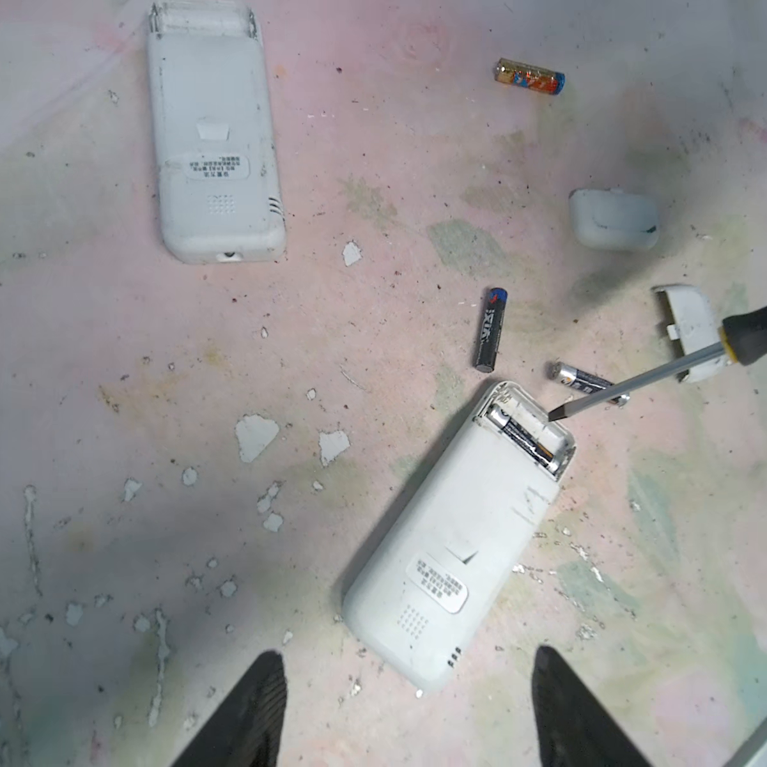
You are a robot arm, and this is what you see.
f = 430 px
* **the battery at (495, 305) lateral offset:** Right: 5.1cm
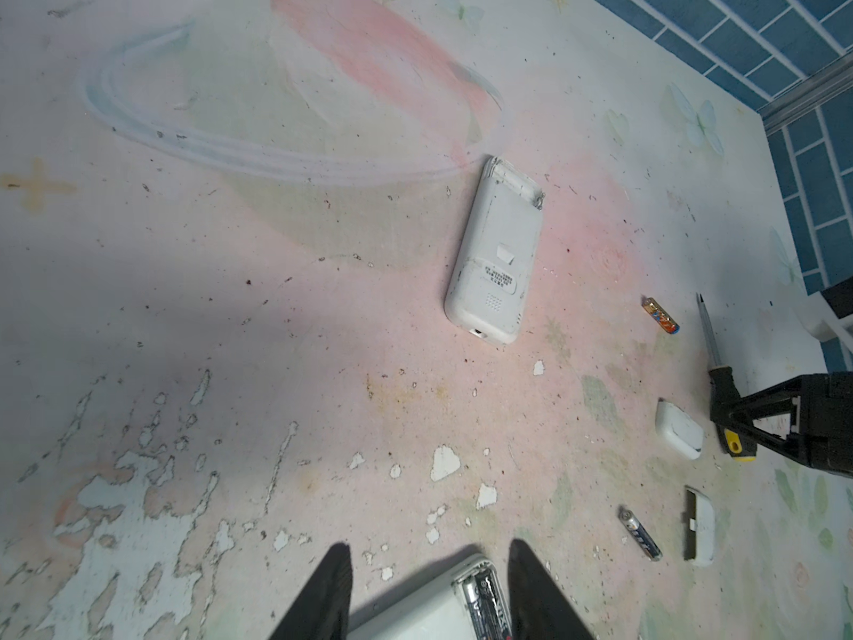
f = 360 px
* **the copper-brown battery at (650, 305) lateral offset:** Right: 21.5cm
